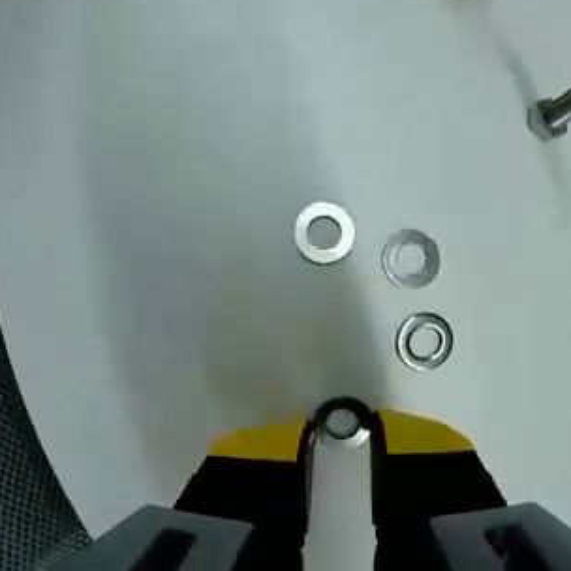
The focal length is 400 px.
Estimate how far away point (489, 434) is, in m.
0.12
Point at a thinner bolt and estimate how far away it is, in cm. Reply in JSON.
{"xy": [549, 117], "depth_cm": 12.9}
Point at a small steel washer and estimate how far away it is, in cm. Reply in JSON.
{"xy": [320, 211], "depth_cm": 12.8}
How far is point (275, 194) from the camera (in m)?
0.13
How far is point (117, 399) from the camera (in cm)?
11.9
